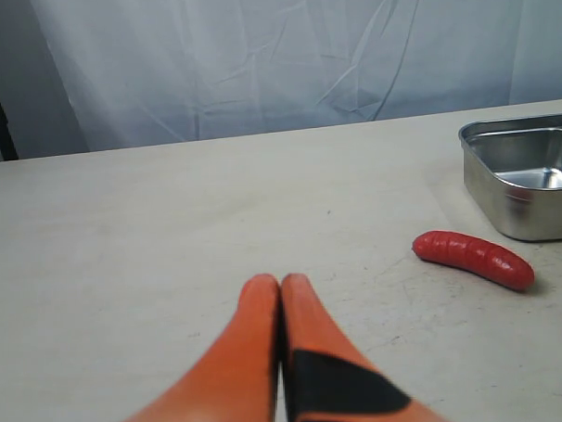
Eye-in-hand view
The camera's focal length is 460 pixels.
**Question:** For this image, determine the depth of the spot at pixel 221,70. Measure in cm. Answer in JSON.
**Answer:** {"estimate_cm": 72}

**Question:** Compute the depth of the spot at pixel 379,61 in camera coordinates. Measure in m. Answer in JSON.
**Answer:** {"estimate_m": 0.73}

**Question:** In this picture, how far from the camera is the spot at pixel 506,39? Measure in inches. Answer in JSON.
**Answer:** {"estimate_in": 28}

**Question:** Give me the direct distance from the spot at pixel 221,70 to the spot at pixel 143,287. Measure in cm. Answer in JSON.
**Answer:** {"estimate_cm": 42}

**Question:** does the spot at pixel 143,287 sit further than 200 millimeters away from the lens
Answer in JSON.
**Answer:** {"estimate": true}

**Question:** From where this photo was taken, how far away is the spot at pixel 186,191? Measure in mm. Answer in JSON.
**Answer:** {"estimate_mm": 575}

